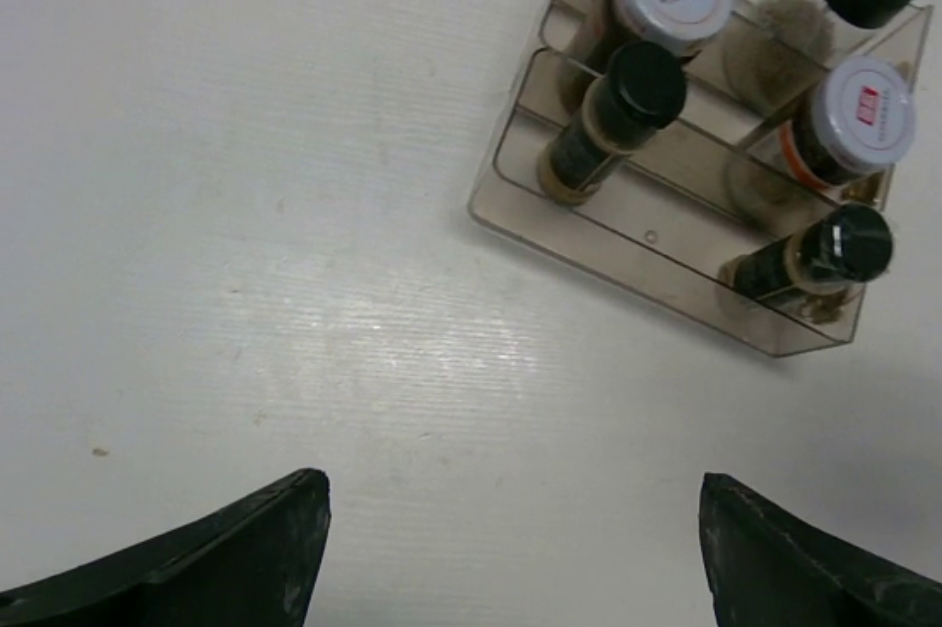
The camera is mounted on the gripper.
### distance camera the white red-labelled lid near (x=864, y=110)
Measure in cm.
35.8 cm

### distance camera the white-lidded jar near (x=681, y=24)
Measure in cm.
32.7 cm

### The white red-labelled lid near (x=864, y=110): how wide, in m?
0.061 m

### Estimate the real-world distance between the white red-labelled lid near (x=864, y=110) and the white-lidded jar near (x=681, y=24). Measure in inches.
4.5 in

